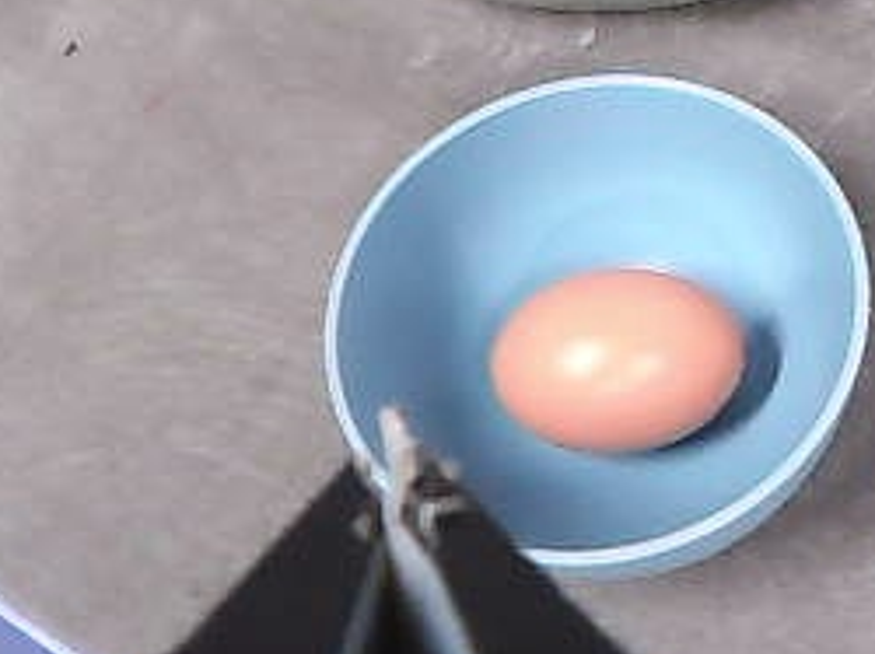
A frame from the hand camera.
> Pulling the brown egg located at (628,354) toward the side edge of the photo it's farthest from: right or left?
left
> A person stands in front of the camera, facing it. Which of their hands, left or right, is farther from the brown egg located at (628,354)?
right
